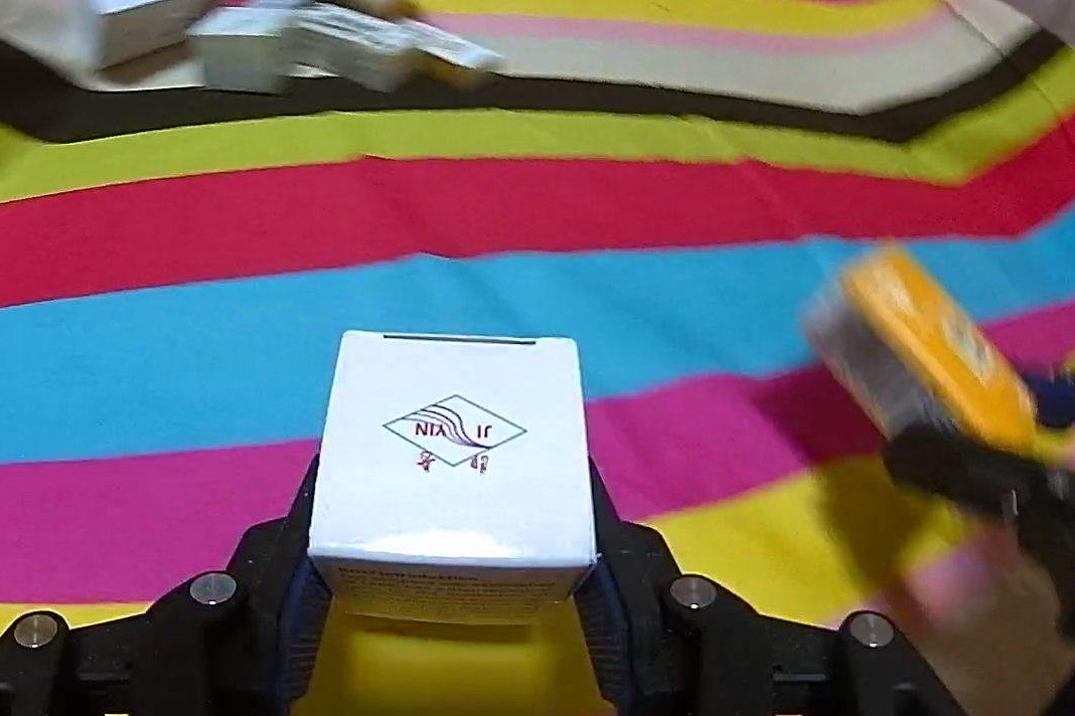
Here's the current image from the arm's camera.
Q: Compared to 10 cm, is the white carton at pixel (x=451, y=487) wider? Write 1 for yes and 0 for no.
A: 0
Q: When you look at this photo, can you tell me which of the two, the striped cloth or the white carton at pixel (x=451, y=487), is positioned farther away from the camera that took it?
A: the striped cloth
